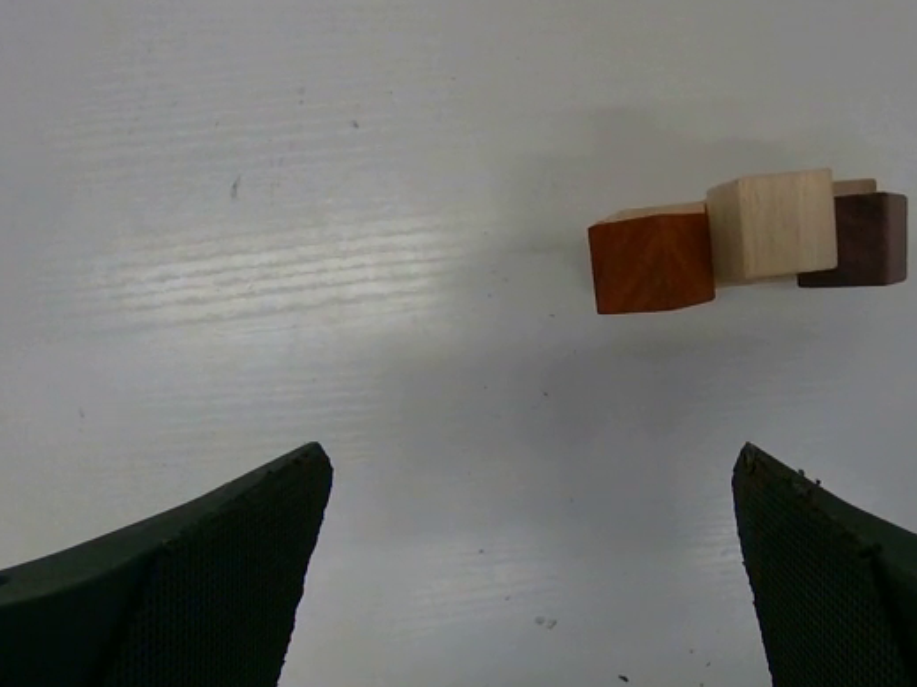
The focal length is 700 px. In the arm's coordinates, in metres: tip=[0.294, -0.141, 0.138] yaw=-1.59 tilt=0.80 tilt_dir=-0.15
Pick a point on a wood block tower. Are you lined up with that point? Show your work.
Wood block tower: at (750, 239)
Spot straight below the gripper: (498, 388)
Error right in the picture: about 0.070 m
Error up in the picture: about 0.052 m
Picture right, in the arm's axes = (cos(yaw), sin(yaw)) = (cos(-1.59), sin(-1.59)) = (-0.019, -1.000)
Picture up, in the arm's axes = (-sin(yaw), cos(yaw)) = (1.000, -0.019)
Move = error right * picture right + error up * picture up = 0.070 * (-0.019, -1.000) + 0.052 * (1.000, -0.019) = (0.051, -0.071) m
Goal = tip + move = (0.294, -0.141) + (0.051, -0.071) = (0.345, -0.212) m
Length of the move = sqrt(0.051^2 + (-0.071)^2) = 0.087 m
Lined up (within 0.02 m)? 0.087 >= 0.02, so no
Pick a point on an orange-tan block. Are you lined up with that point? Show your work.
Orange-tan block: at (652, 264)
Spot straight below the gripper: (498, 388)
Error right in the picture: about 0.044 m
Error up in the picture: about 0.046 m
Picture right, in the arm's axes = (cos(yaw), sin(yaw)) = (cos(-1.59), sin(-1.59)) = (-0.019, -1.000)
Picture up, in the arm's axes = (-sin(yaw), cos(yaw)) = (1.000, -0.019)
Move = error right * picture right + error up * picture up = 0.044 * (-0.019, -1.000) + 0.046 * (1.000, -0.019) = (0.045, -0.045) m
Goal = tip + move = (0.294, -0.141) + (0.045, -0.045) = (0.339, -0.186) m
Length of the move = sqrt(0.045^2 + (-0.045)^2) = 0.064 m
Lined up (within 0.02 m)? 0.064 >= 0.02, so no
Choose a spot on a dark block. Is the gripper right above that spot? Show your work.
Dark block: at (856, 239)
Spot straight below the gripper: (498, 388)
Error right in the picture: about 0.113 m
Error up in the picture: about 0.055 m
Picture right, in the arm's axes = (cos(yaw), sin(yaw)) = (cos(-1.59), sin(-1.59)) = (-0.019, -1.000)
Picture up, in the arm's axes = (-sin(yaw), cos(yaw)) = (1.000, -0.019)
Move = error right * picture right + error up * picture up = 0.113 * (-0.019, -1.000) + 0.055 * (1.000, -0.019) = (0.053, -0.114) m
Goal = tip + move = (0.294, -0.141) + (0.053, -0.114) = (0.347, -0.255) m
Length of the move = sqrt(0.053^2 + (-0.114)^2) = 0.126 m
Lined up (within 0.02 m)? 0.126 >= 0.02, so no
